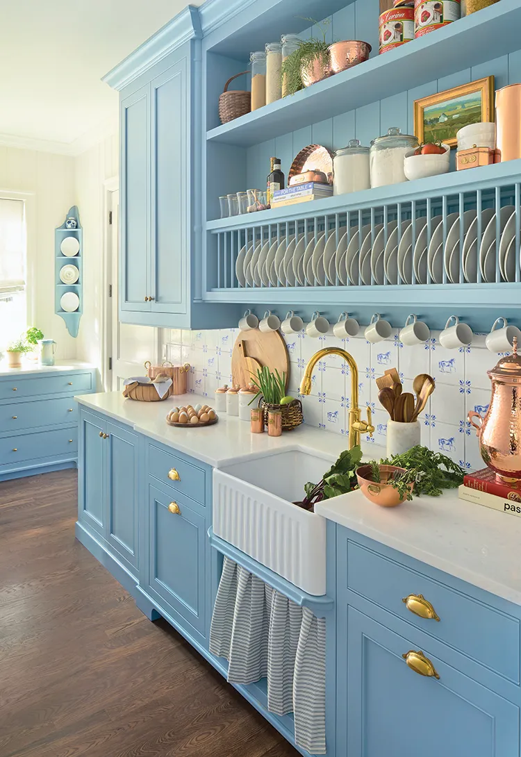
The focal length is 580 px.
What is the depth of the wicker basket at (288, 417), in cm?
242.2
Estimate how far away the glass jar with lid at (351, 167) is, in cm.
191.1
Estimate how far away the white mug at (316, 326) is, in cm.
233.0
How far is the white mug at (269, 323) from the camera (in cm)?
263.3
